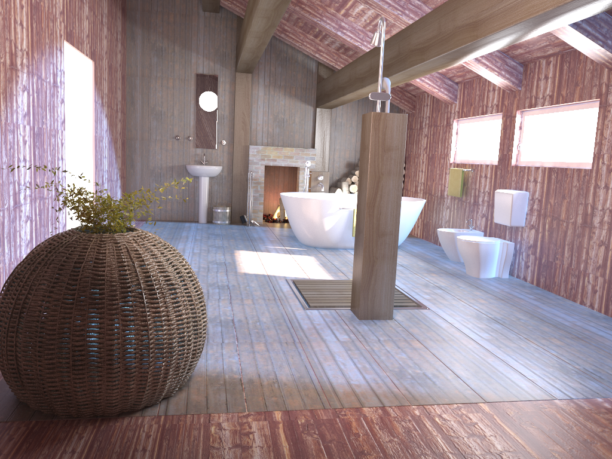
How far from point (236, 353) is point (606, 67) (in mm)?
3659

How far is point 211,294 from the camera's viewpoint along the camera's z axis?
4.34 m

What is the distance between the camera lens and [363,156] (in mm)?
3833

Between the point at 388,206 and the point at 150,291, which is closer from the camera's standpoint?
the point at 150,291

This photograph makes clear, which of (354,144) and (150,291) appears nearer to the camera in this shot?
(150,291)

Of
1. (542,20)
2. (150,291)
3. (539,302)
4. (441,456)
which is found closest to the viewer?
(441,456)

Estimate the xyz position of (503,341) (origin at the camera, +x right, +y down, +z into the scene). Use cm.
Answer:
(131, 74, 351)

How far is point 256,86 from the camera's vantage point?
8.78 meters

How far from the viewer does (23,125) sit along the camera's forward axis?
4.03m

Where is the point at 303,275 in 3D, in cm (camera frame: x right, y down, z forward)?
(-3, 45, 521)

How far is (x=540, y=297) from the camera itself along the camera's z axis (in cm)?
475

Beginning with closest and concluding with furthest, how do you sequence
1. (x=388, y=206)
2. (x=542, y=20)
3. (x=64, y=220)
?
(x=542, y=20) < (x=388, y=206) < (x=64, y=220)

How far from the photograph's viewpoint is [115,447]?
2050 millimetres

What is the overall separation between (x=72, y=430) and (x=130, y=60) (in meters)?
7.36

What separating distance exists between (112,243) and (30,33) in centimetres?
271

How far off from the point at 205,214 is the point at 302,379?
624 cm

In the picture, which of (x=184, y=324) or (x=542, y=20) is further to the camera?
(x=542, y=20)

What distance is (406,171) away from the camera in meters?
8.88

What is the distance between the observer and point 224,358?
118 inches

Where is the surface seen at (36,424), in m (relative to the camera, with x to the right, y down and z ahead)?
(-1.12, 0.81, 2.20)

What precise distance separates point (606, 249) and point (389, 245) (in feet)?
6.24

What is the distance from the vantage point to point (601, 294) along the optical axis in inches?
171

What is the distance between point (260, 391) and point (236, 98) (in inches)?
268
